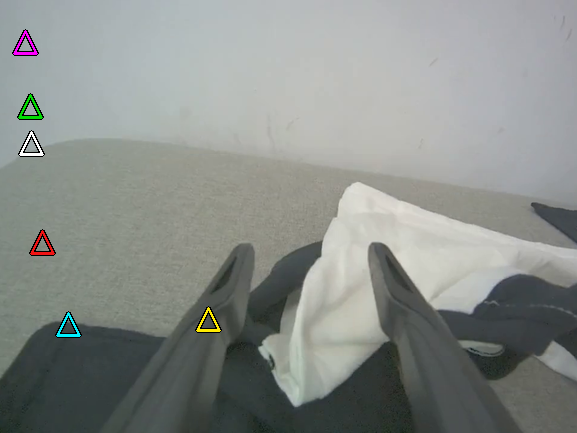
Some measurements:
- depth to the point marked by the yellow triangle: 3.0 in
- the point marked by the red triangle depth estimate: 9.5 in
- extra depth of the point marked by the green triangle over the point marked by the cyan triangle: 14.3 in
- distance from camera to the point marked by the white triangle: 23.6 in
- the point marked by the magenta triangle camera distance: 18.6 in
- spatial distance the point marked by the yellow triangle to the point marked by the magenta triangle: 24.8 in
